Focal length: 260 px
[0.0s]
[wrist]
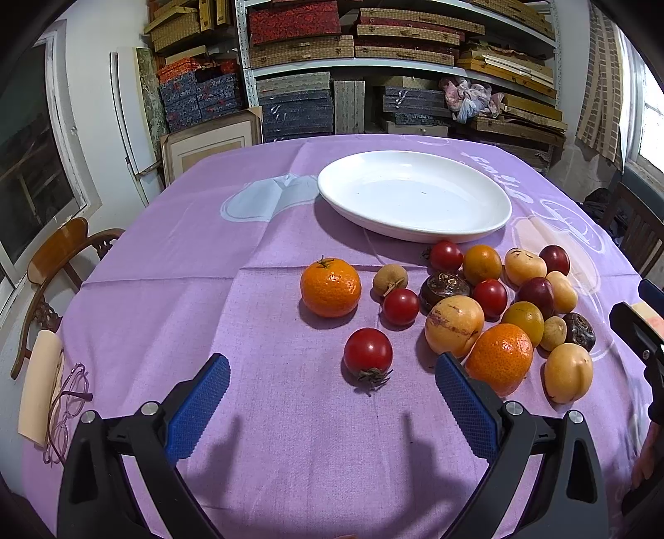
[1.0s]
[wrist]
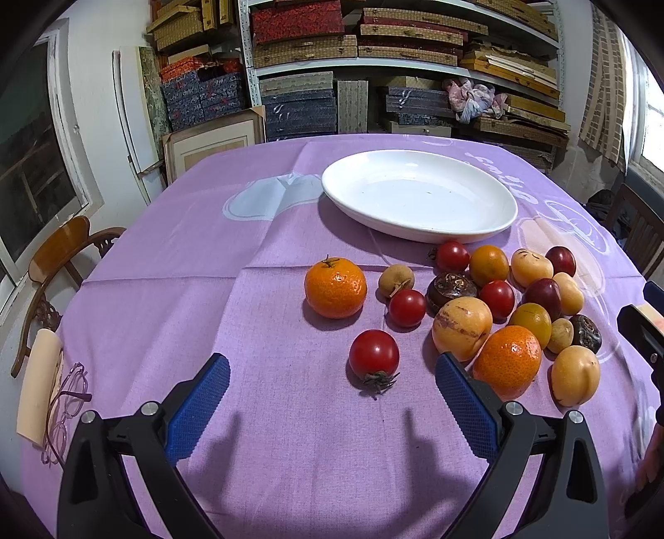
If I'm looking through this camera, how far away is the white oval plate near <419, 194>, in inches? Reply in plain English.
Seen from the camera, the white oval plate near <419, 194> lies at a depth of 12.6 inches.

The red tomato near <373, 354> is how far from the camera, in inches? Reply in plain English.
From where the picture was taken, the red tomato near <373, 354> is about 5.6 inches away.

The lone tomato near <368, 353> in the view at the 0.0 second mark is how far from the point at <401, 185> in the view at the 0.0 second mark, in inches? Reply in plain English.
The vector from the point at <401, 185> in the view at the 0.0 second mark to the lone tomato near <368, 353> in the view at the 0.0 second mark has a length of 11.3 inches.

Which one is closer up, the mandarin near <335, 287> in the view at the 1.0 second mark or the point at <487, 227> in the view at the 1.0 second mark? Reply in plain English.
Looking at the mandarin near <335, 287> in the view at the 1.0 second mark and the point at <487, 227> in the view at the 1.0 second mark, what sits nearer the lens is the mandarin near <335, 287> in the view at the 1.0 second mark.

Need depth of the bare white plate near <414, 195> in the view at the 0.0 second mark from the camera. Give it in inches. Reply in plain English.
The bare white plate near <414, 195> in the view at the 0.0 second mark sits 12.8 inches from the camera.

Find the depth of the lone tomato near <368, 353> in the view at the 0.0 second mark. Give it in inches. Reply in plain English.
The estimated depth of the lone tomato near <368, 353> in the view at the 0.0 second mark from the camera is 5.8 inches.

